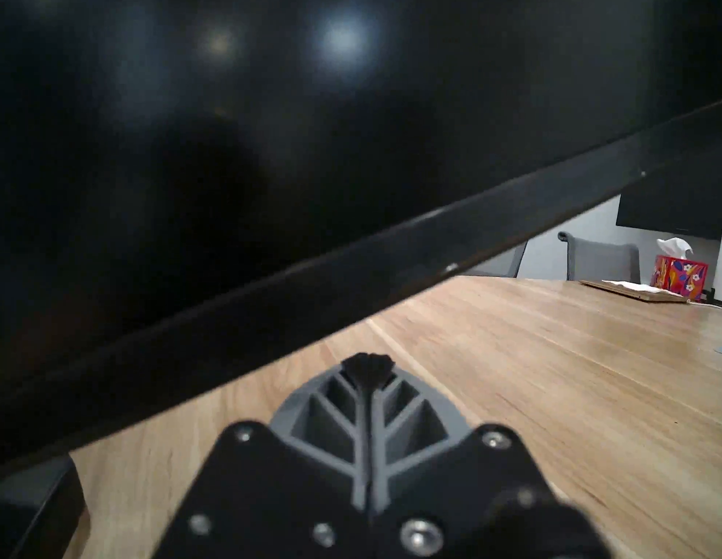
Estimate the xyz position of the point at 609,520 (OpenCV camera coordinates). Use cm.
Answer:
(11.5, 11.4, 14.0)

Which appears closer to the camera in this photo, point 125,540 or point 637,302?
point 125,540

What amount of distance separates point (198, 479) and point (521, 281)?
0.882 meters

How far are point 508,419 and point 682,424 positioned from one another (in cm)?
14.7

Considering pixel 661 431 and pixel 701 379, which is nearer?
pixel 661 431

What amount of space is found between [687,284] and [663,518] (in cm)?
115.7

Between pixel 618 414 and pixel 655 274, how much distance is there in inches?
47.44

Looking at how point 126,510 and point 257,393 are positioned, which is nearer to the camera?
point 126,510

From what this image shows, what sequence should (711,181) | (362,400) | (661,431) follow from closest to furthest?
(362,400) → (661,431) → (711,181)

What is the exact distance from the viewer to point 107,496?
12.8cm

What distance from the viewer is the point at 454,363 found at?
12.25 inches

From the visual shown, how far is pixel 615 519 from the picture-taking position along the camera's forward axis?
140 millimetres

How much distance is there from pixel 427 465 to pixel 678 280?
1.298 metres

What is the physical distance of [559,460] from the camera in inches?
7.32

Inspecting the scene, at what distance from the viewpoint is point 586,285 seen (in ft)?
3.048

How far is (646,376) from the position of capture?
31.4cm

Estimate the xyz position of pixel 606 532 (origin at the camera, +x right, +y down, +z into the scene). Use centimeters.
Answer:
(10.9, 11.4, 13.2)

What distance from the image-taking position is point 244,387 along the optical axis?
0.234 meters

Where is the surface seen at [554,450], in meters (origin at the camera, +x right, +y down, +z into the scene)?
(0.114, 0.102, 0.196)

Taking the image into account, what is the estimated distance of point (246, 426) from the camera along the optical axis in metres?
0.082

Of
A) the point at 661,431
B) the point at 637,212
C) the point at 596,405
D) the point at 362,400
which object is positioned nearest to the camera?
the point at 362,400

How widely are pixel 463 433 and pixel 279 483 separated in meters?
0.042

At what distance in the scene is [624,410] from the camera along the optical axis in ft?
0.804
